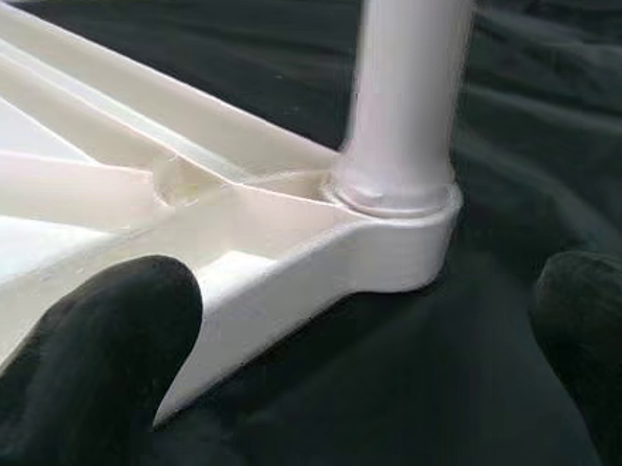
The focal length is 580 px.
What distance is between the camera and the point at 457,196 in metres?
0.240

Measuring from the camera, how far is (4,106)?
361mm

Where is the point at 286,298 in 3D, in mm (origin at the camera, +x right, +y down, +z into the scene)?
(-9, 23, 206)

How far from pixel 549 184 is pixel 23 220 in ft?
0.850

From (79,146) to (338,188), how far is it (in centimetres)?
16.7

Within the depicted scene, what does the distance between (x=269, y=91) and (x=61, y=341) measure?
344mm

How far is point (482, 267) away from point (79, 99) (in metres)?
0.231

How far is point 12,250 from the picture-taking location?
0.249 meters

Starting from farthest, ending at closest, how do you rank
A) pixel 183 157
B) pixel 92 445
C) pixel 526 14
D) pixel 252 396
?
pixel 526 14 → pixel 183 157 → pixel 252 396 → pixel 92 445

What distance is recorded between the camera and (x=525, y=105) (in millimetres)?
388

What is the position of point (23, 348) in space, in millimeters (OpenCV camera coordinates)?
(-34, 13, 67)

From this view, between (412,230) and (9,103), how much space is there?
0.913ft

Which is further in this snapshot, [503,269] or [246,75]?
[246,75]

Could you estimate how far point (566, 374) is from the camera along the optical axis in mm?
90

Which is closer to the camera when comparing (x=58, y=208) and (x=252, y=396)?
(x=252, y=396)

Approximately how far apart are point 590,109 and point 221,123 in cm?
24.8

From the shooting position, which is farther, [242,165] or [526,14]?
[526,14]

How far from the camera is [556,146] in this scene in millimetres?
337

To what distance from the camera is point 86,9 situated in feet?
1.773

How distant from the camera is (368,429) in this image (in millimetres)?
169

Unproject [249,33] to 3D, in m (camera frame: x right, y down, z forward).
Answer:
(-0.053, -0.170, 0.493)

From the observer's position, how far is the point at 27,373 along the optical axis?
0.062 meters

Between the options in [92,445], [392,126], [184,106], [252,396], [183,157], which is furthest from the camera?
[184,106]
